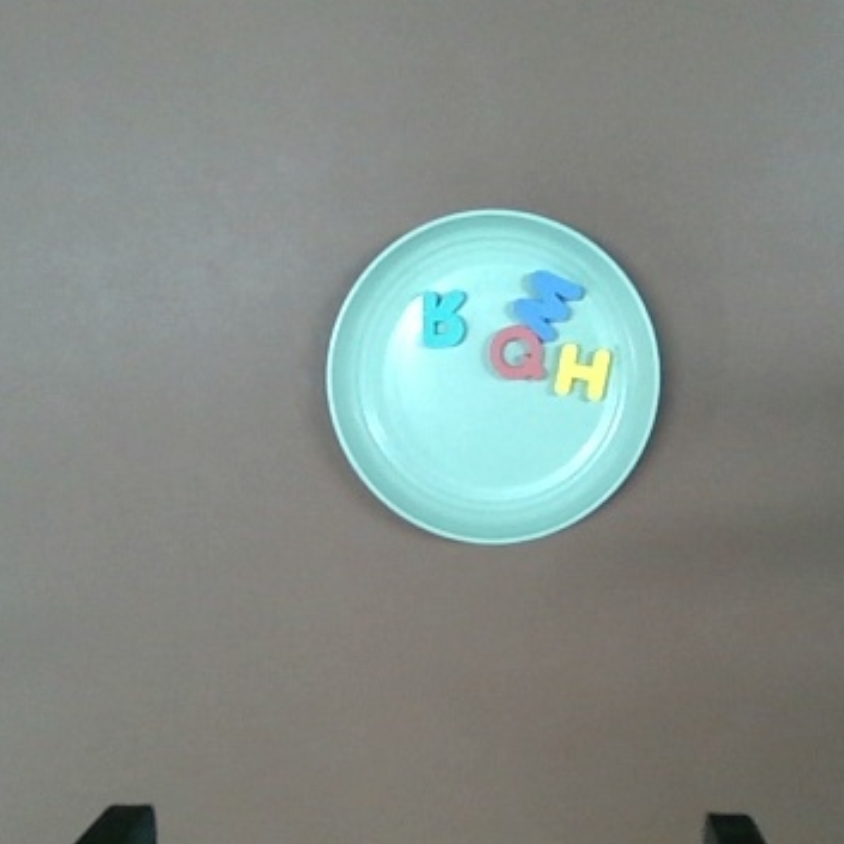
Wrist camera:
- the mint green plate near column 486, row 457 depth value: 0.587 meters
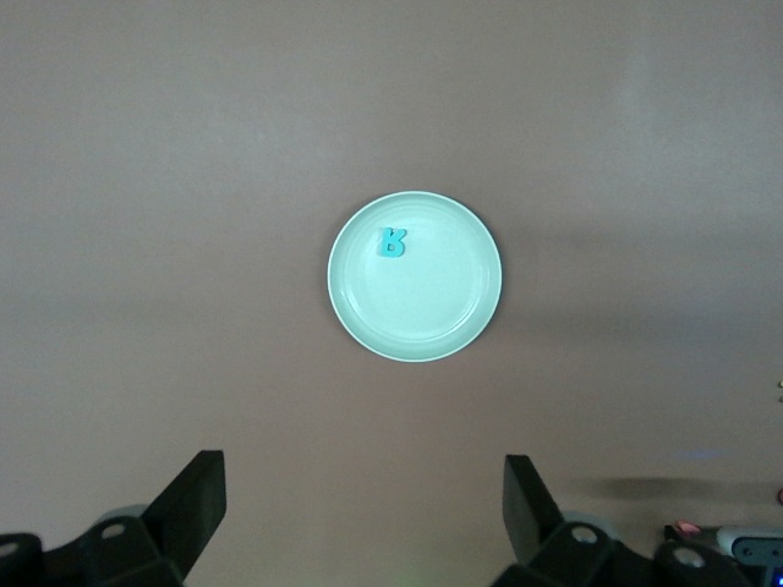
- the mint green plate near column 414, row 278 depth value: 0.567 meters
